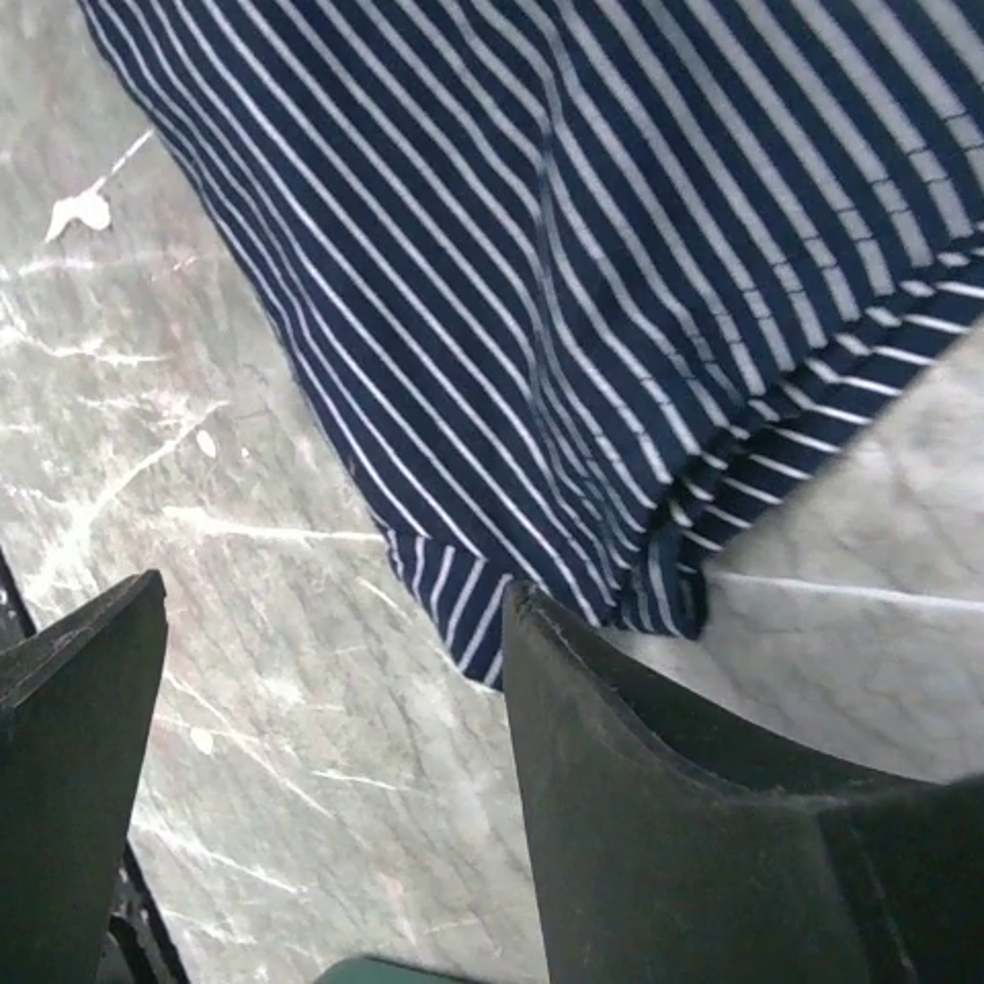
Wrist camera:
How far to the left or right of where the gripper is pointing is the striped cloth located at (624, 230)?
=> right 5.4 cm
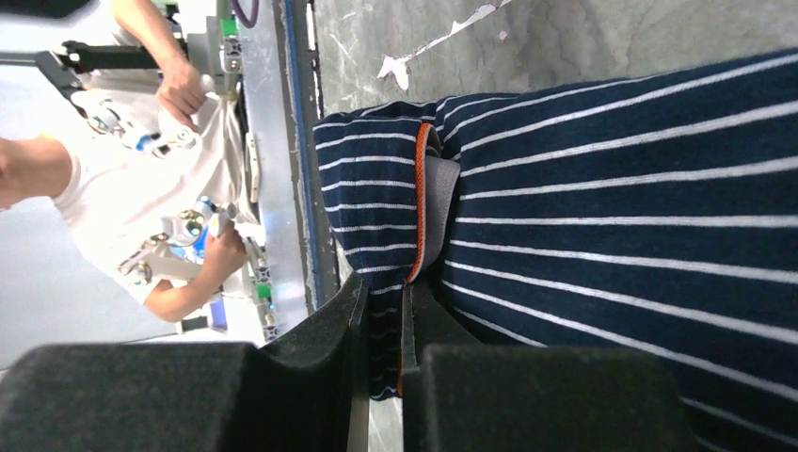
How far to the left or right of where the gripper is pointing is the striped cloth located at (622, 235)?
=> right 4.4 cm
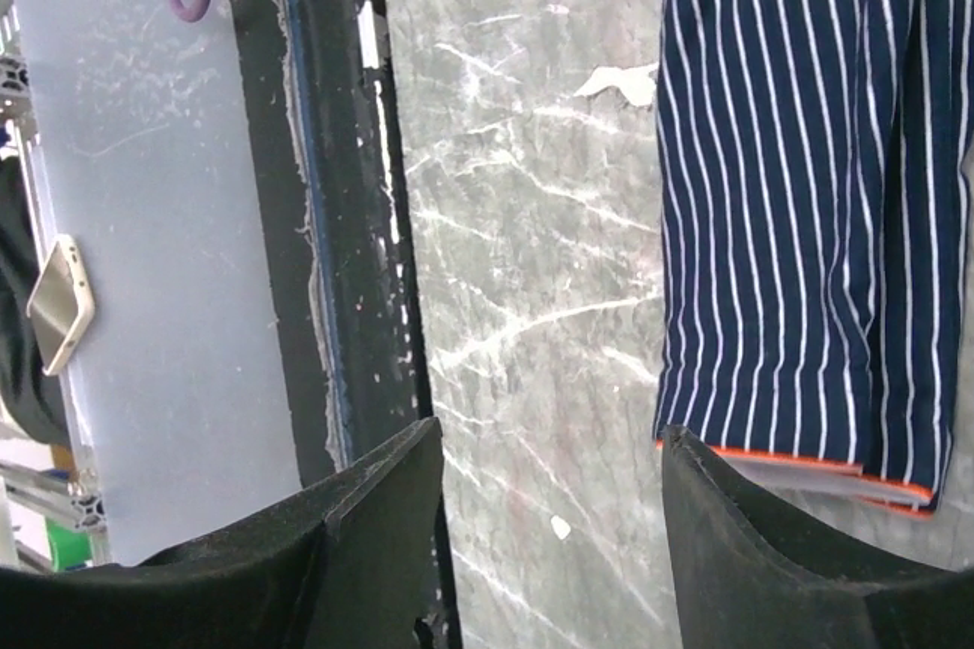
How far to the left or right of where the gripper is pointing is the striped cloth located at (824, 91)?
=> right 7.6 cm
